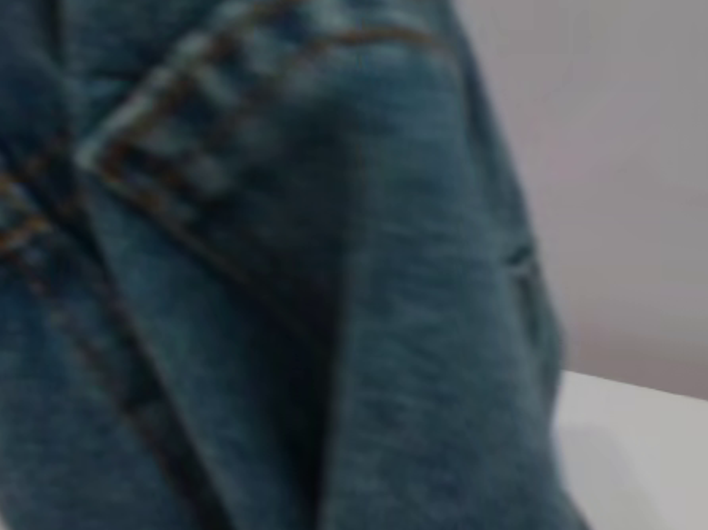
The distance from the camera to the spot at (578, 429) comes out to 34.9 centimetres.
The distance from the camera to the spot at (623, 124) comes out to 35.7 centimetres.
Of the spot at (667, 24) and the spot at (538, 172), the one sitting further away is the spot at (538, 172).
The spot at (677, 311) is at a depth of 37.8 centimetres.
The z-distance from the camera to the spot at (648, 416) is 35.3 centimetres.
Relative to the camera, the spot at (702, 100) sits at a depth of 33.6 centimetres.
